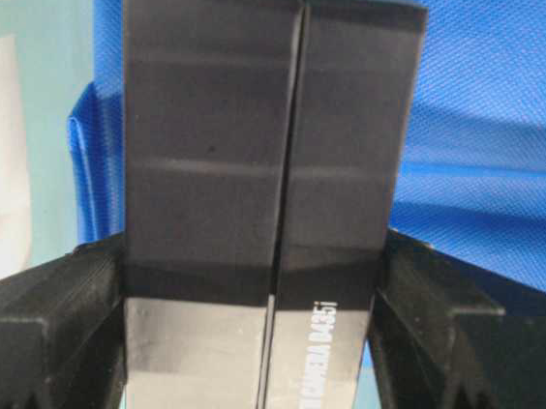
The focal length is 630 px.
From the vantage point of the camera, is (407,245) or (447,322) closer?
(447,322)

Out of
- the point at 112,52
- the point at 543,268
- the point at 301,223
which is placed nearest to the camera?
the point at 301,223

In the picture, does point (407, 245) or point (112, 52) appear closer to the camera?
point (407, 245)

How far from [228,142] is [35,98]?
0.083 meters

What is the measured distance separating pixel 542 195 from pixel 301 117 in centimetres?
12.9

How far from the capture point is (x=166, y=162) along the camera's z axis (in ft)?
0.362

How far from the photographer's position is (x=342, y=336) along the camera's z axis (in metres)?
0.129

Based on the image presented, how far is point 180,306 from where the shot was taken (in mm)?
124

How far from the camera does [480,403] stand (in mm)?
90

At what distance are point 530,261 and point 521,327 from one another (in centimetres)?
13.7

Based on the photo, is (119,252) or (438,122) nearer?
(119,252)

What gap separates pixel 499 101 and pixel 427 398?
0.362 ft

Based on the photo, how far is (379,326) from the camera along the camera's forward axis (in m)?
0.135

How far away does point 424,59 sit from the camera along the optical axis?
19.1cm

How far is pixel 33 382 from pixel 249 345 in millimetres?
49

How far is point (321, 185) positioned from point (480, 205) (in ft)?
0.373

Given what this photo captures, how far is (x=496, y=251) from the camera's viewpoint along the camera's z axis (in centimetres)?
21.6

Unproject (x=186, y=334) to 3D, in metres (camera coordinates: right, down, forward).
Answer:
(-0.018, 0.026, 0.127)

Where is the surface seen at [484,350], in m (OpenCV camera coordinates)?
(0.029, 0.020, 0.086)

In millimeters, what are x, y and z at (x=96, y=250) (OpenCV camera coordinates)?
(-37, 10, 129)

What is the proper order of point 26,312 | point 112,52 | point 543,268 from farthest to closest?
point 543,268, point 112,52, point 26,312

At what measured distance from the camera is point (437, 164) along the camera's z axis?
0.206m

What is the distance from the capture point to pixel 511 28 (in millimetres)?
184
